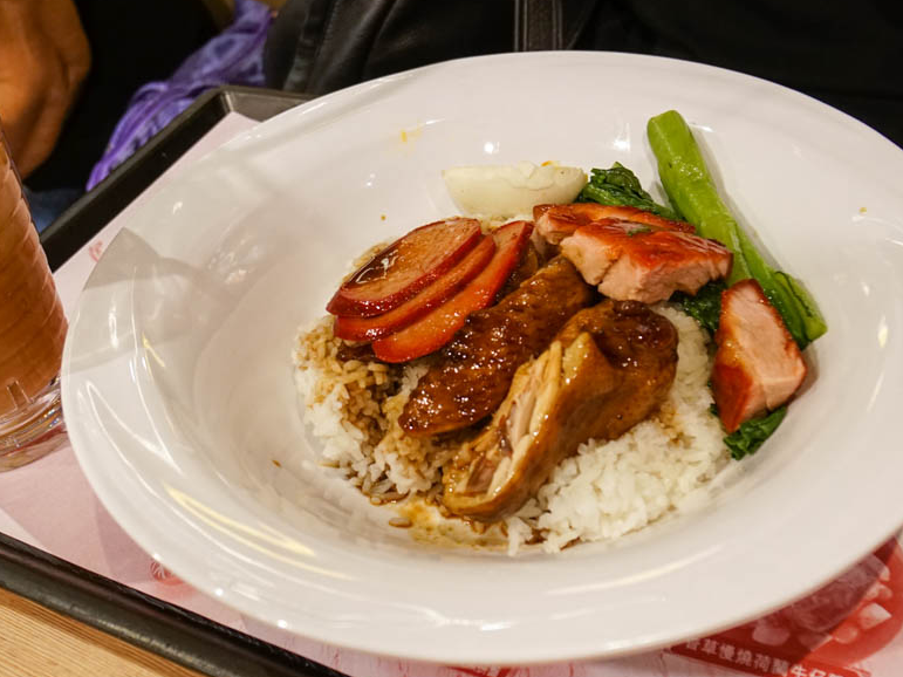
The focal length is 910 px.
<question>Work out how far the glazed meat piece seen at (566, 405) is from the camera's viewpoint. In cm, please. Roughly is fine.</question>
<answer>Approximately 26 cm</answer>
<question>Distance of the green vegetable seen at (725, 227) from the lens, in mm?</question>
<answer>Approximately 312 mm</answer>
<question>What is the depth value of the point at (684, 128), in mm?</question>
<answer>Approximately 329 mm</answer>
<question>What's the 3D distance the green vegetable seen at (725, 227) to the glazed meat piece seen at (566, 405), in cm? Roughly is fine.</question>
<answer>Approximately 10 cm</answer>
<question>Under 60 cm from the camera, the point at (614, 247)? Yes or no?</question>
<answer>Yes</answer>
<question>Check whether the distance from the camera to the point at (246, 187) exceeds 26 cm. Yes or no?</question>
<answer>Yes</answer>
